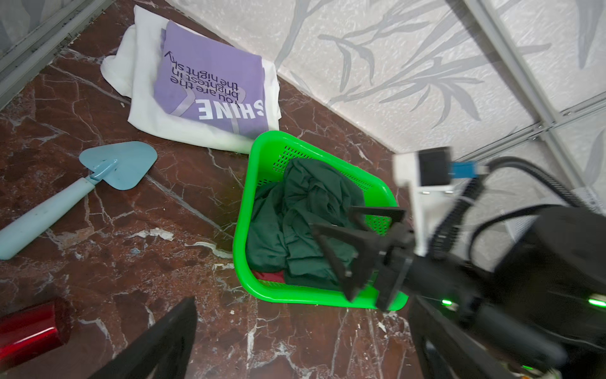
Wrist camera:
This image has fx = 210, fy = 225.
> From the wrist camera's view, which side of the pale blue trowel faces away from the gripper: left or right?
left
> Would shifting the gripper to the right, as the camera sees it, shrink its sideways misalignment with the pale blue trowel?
no
